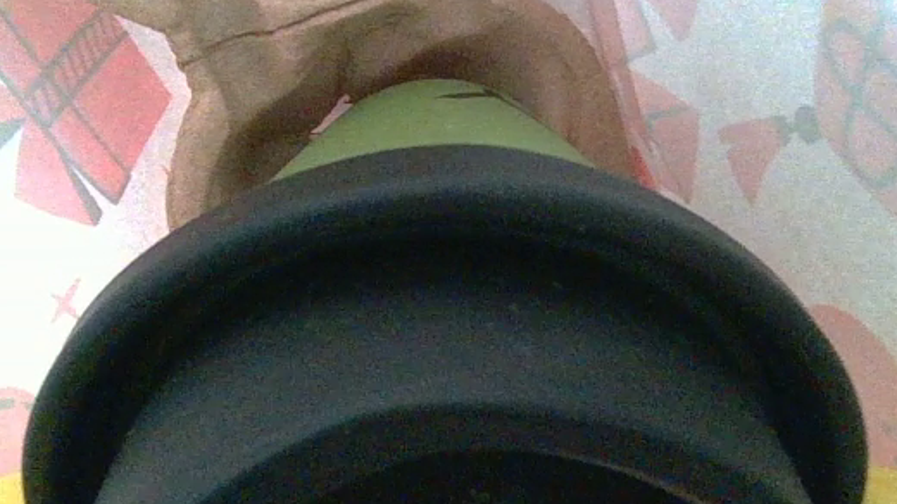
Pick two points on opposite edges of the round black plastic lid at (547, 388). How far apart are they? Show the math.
Actual size: about 7.8 cm
Edge pixels: (42, 388), (853, 388)
Size in pixels = 853 - 42 = 811 px
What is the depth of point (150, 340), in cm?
6.5
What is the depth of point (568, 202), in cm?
5.8
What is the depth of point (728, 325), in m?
0.067
